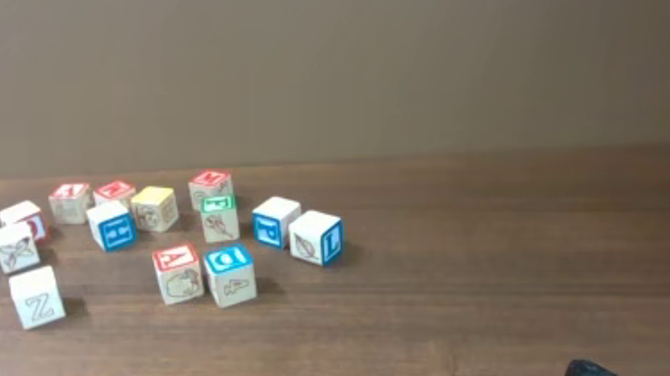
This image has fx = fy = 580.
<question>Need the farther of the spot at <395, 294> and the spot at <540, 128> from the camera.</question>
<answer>The farther one is the spot at <540, 128>.</answer>
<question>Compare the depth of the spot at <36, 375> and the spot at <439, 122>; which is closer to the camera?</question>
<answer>The spot at <36, 375>, I think.</answer>
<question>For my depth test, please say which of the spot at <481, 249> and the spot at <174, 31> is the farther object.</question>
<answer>The spot at <174, 31> is more distant.</answer>
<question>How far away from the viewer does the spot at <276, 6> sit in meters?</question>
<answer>About 0.565 m.</answer>
